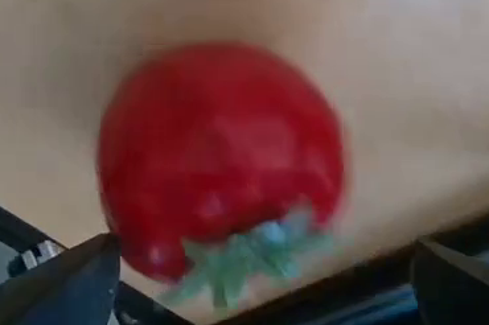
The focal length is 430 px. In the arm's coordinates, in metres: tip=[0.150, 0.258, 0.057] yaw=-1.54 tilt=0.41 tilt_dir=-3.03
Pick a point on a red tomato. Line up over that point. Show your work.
Red tomato: pixel (220, 143)
Spot straight below the gripper: (269, 247)
Error right in the image: about -0.012 m
Error up in the image: about 0.024 m
Image right, in the arm's axes = (cos(yaw), sin(yaw)) = (cos(-1.54), sin(-1.54)) = (0.031, -1.000)
Image up, in the arm's axes = (-sin(yaw), cos(yaw)) = (1.000, 0.031)
Move = error right * image right + error up * image up = -0.012 * (0.031, -1.000) + 0.024 * (1.000, 0.031) = (0.024, 0.013) m
New position = tip + move = (0.150, 0.258) + (0.024, 0.013) = (0.174, 0.271) m
Distance to move = sqrt(0.024^2 + 0.013^2) = 0.027 m
Lined up already (within 0.02 m)? 0.027 >= 0.02, so no
